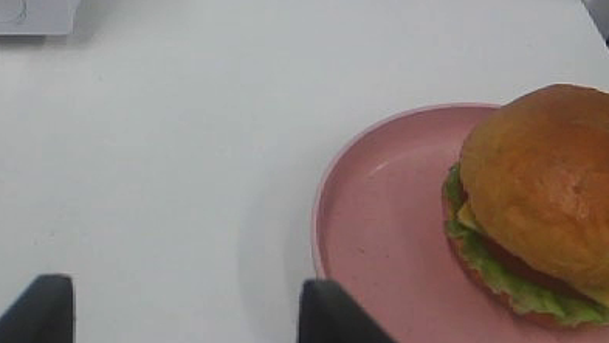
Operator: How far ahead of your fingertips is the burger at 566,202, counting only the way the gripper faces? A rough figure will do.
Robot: ~20 cm
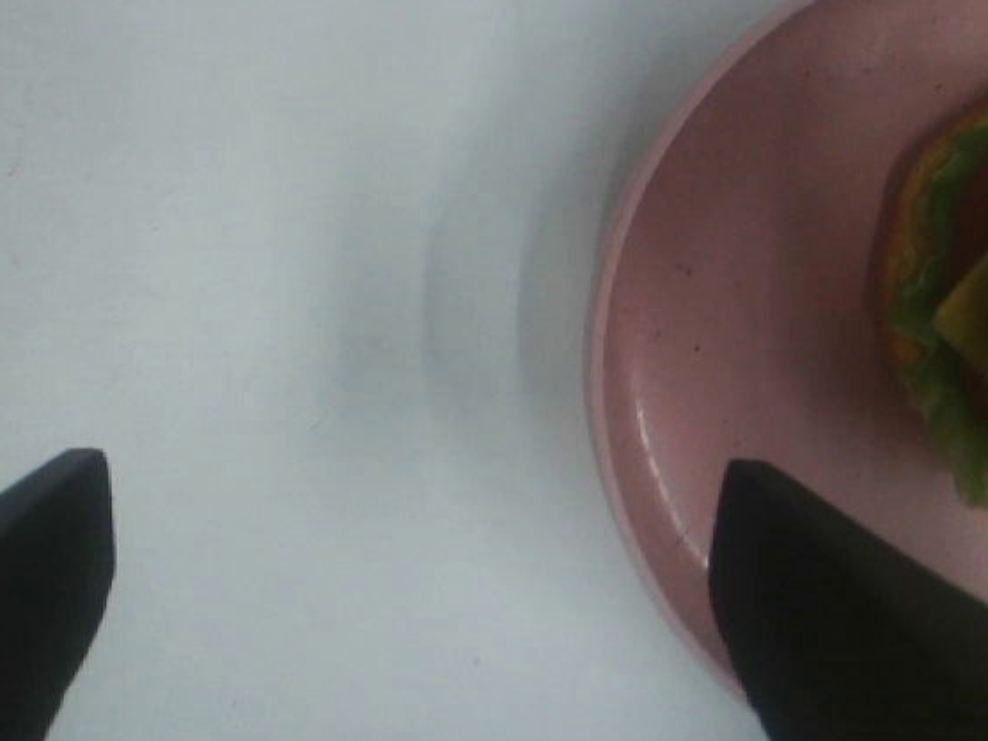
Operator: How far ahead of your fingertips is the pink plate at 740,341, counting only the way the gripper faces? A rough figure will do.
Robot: ~11 cm
